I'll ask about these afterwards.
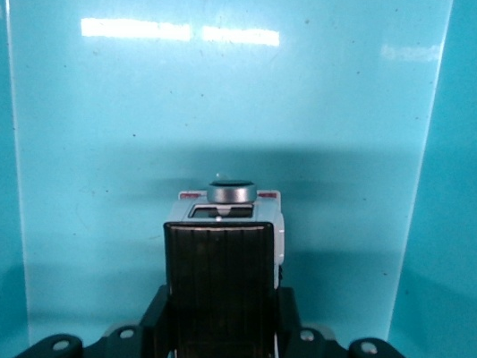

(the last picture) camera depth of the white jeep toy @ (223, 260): 13 cm
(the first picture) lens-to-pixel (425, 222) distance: 18 cm
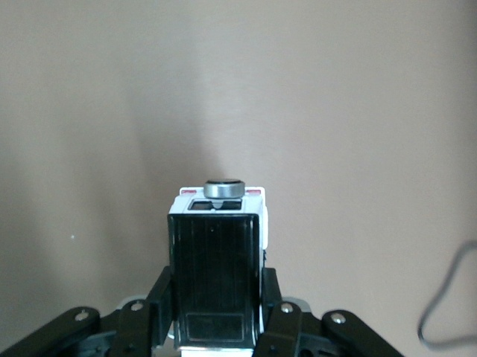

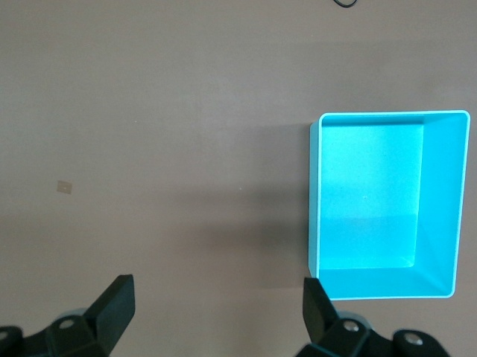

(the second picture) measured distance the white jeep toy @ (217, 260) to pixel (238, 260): 1 cm
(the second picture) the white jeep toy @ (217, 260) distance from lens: 14 cm
